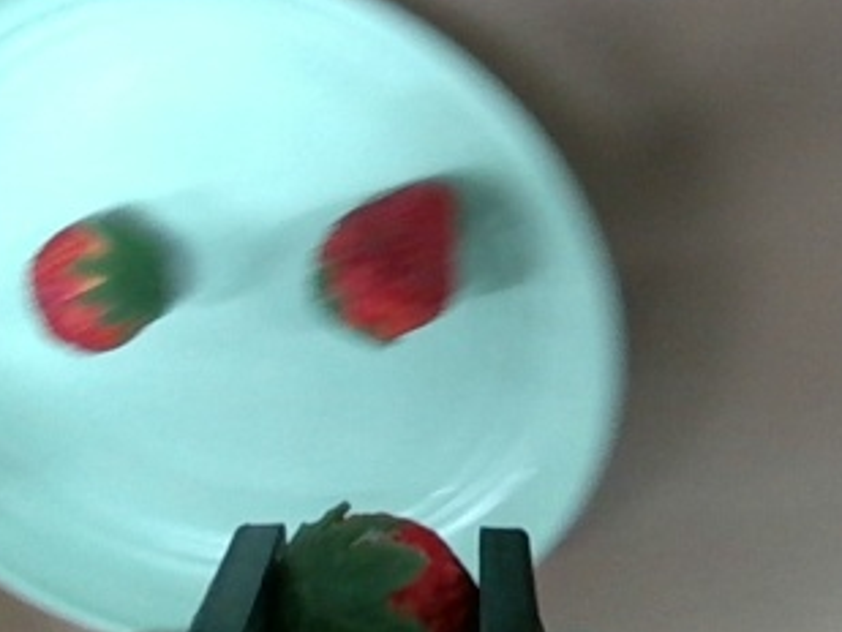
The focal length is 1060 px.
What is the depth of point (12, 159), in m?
0.26
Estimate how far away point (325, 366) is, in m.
0.27
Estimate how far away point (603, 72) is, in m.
0.24
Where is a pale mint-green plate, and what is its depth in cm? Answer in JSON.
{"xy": [227, 88], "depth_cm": 24.4}
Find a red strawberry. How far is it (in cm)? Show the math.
Pixel: (391, 271)
Edges: (324, 299), (458, 232)
Span in the image = sqrt((458 - 324)**2 + (299 - 232)**2) = 150 px
True span ~ 3.4 cm
Distance from the camera = focal length * true span / span in the image = 1060 * 3.4 / 150 = 24.0 cm
